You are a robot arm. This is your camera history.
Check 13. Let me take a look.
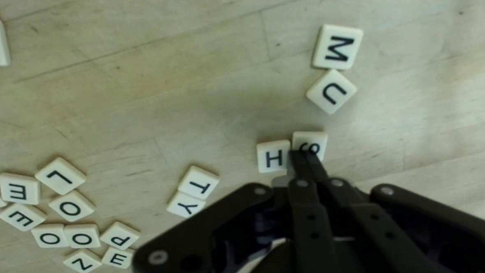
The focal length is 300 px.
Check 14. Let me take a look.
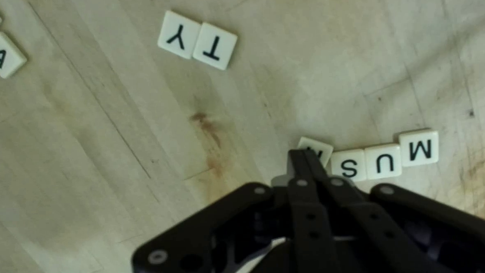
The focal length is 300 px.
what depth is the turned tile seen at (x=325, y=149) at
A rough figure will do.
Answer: About 0.17 m
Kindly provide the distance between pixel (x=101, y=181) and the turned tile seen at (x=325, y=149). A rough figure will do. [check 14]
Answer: About 0.14 m
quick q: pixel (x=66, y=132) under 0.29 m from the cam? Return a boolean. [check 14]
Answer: True
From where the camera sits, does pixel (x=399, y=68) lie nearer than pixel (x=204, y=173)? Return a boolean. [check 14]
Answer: True
